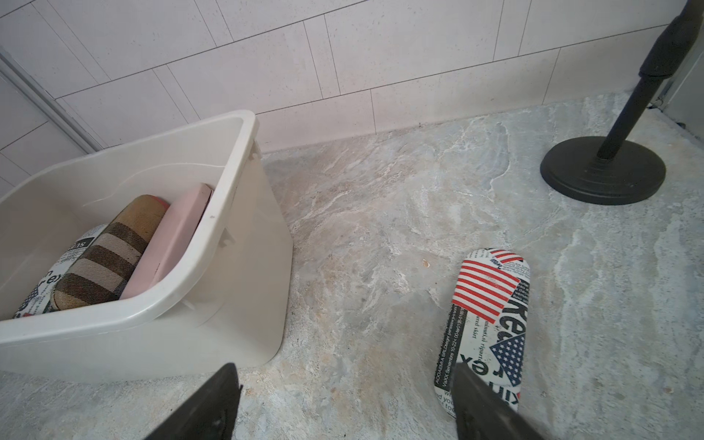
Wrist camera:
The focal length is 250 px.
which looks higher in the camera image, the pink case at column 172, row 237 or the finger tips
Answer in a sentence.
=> In the camera image, the pink case at column 172, row 237 appears higher than the finger tips.
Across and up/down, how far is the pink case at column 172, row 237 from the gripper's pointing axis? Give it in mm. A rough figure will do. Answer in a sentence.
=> It's 168 mm to the left and 24 mm down.
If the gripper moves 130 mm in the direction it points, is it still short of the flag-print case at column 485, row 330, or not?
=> no
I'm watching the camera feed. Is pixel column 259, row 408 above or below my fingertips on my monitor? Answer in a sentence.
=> In the image, pixel column 259, row 408 is below the fingertips.
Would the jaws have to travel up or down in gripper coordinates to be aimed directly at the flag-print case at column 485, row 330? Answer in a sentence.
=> Go down.
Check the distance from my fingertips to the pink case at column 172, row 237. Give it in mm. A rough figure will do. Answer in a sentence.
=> I'd put it at 229 mm.
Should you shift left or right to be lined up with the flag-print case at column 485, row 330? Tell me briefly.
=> Hmm, right.
